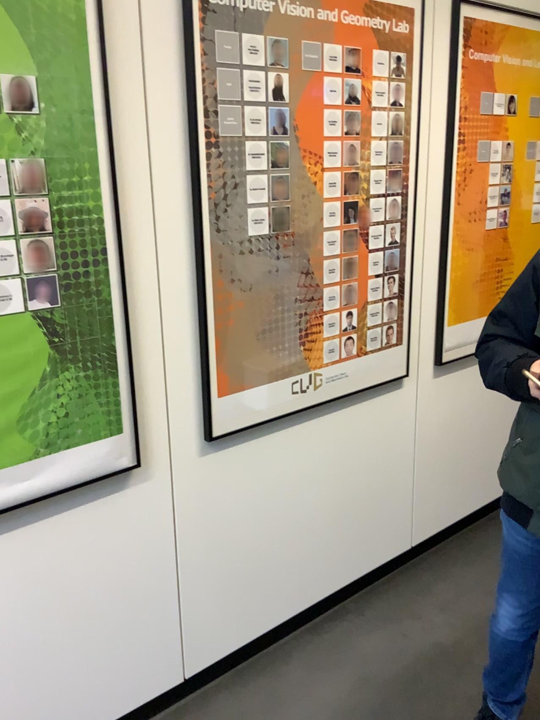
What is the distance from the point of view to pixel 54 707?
1821mm

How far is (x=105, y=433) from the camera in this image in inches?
68.2

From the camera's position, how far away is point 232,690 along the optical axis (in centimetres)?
216

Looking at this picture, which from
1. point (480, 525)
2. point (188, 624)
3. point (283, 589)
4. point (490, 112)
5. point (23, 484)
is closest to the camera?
point (23, 484)

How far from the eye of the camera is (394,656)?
2301 millimetres

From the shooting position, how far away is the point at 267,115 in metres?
1.86

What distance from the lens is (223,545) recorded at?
83.5 inches

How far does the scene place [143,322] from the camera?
1.76 metres

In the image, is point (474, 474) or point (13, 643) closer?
point (13, 643)

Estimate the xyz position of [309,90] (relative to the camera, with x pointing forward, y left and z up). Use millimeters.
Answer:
(1937, -113, 776)

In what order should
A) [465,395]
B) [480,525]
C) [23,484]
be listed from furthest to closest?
[480,525], [465,395], [23,484]

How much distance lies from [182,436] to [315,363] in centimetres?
52

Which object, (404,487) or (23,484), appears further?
(404,487)

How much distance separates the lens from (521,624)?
5.77 ft

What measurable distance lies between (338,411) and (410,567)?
0.88m

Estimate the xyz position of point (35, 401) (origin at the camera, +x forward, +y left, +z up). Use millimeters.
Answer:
(1582, 548, -98)

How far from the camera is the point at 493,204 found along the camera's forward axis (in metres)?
2.65

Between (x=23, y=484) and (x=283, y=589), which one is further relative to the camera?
(x=283, y=589)

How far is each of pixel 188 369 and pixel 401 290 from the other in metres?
0.93

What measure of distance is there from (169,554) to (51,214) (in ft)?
3.36

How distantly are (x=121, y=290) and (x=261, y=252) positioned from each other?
1.45 ft

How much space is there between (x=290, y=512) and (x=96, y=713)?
83 cm

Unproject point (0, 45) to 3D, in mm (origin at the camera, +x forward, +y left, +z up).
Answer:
(1377, 550, 643)
